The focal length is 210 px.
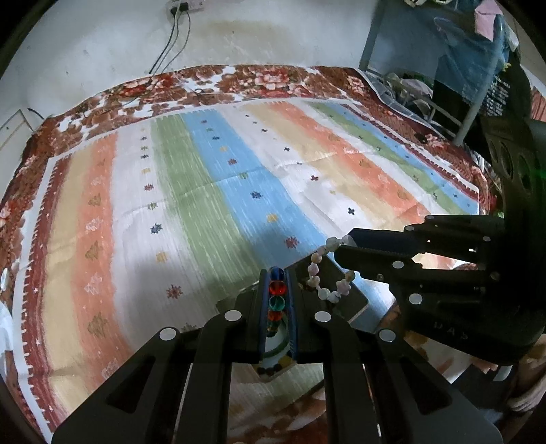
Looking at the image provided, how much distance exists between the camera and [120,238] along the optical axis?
28.1 cm

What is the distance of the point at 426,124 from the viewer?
873mm

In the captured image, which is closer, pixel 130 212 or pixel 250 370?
pixel 250 370

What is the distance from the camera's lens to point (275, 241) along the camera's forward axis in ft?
1.082

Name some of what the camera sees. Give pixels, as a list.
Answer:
- bracelet (276,289)

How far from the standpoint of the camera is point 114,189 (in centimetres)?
34.5

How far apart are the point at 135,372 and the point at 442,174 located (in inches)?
35.15

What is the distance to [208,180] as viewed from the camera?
0.397 m

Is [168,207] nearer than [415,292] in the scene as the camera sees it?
No

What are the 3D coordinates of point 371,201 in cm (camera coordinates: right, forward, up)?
(20.6, 42.4, 5.3)

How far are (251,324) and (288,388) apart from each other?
0.194 metres

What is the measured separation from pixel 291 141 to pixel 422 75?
5.576 ft

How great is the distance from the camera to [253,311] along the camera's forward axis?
0.272ft

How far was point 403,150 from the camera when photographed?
0.659 m

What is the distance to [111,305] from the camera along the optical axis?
208 mm

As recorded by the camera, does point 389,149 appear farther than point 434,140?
No

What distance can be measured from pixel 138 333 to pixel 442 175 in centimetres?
93.4

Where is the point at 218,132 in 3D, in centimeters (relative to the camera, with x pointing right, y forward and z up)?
(-15.9, 52.1, 25.6)
